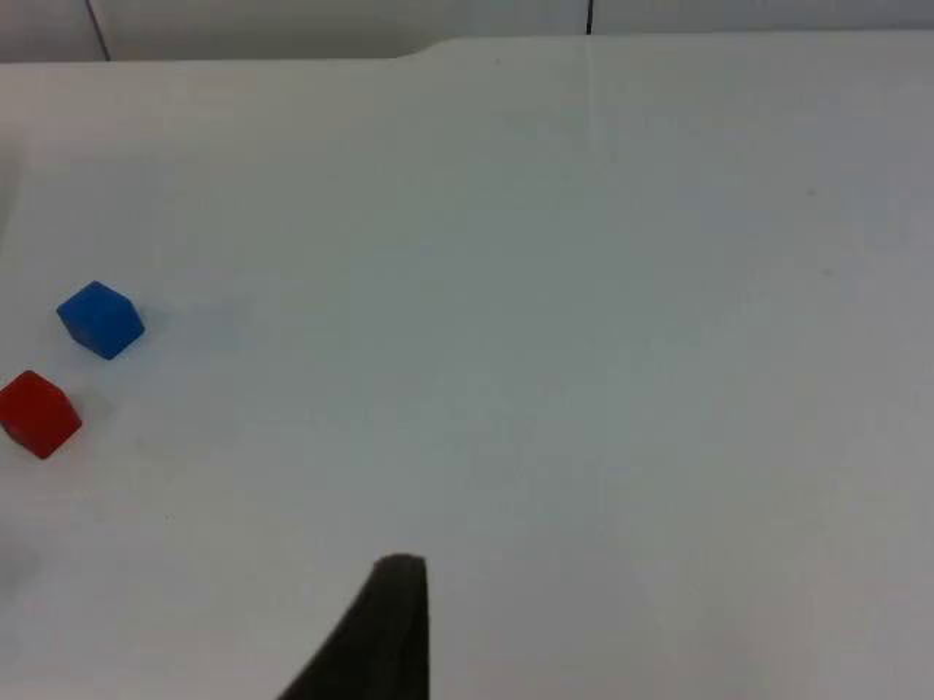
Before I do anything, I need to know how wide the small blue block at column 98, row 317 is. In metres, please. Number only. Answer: 0.040
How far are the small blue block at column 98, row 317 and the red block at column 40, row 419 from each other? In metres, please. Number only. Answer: 0.069
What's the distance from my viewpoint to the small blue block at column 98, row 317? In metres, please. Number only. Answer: 0.501
